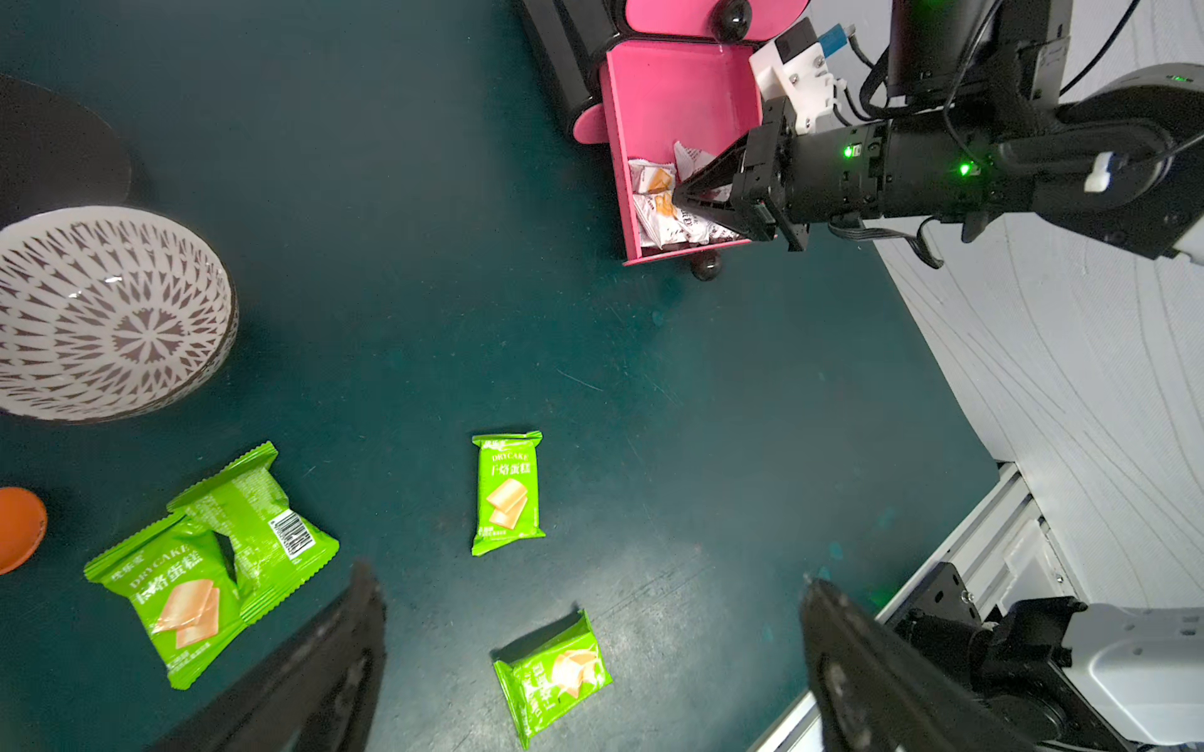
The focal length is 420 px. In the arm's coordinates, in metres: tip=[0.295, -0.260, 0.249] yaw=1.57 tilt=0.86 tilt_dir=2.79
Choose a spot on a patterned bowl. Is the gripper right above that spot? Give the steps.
Patterned bowl: pixel (111, 313)
Going straight down, the gripper lands at: (477, 542)
Error right in the picture ≈ -0.226 m
Error up in the picture ≈ 0.126 m
Picture right, in the arm's axes = (cos(yaw), sin(yaw)) = (cos(1.57), sin(1.57)) = (0.001, 1.000)
Picture up, in the arm's axes = (-sin(yaw), cos(yaw)) = (-1.000, 0.001)
Move = error right · picture right + error up · picture up = -0.226 · (0.001, 1.000) + 0.126 · (-1.000, 0.001) = (-0.126, -0.226) m
Target = tip + move = (0.295, -0.260) + (-0.126, -0.226) = (0.169, -0.486) m
Distance to move = √((-0.126)² + (-0.226)²) = 0.259 m
Lined up (within 0.02 m)? 0.259 ≥ 0.02, so no
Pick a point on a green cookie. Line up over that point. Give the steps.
Green cookie: pixel (552, 673)
Going straight down, the gripper lands at: (477, 542)
Error right in the picture ≈ 0.054 m
Error up in the picture ≈ -0.078 m
Picture right, in the arm's axes = (cos(yaw), sin(yaw)) = (cos(1.57), sin(1.57)) = (0.001, 1.000)
Picture up, in the arm's axes = (-sin(yaw), cos(yaw)) = (-1.000, 0.001)
Move = error right · picture right + error up · picture up = 0.054 · (0.001, 1.000) + (-0.078) · (-1.000, 0.001) = (0.078, 0.054) m
Target = tip + move = (0.295, -0.260) + (0.078, 0.054) = (0.373, -0.206) m
Distance to move = √(0.078² + 0.054²) = 0.095 m
Lined up to begin with (within 0.02 m)? 0.095 ≥ 0.02, so no
